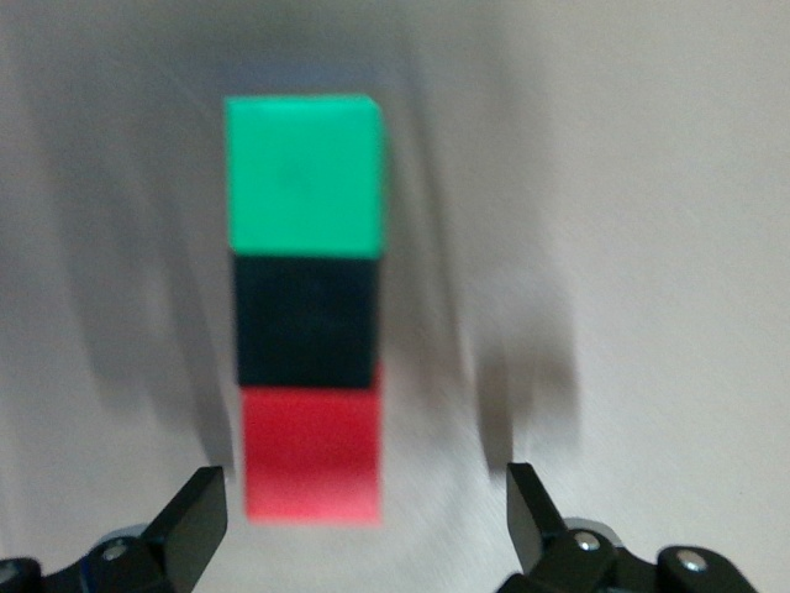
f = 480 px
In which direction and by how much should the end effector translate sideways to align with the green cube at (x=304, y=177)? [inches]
left: 0.5 inches
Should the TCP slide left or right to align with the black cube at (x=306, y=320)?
left
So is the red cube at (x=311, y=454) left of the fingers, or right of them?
left
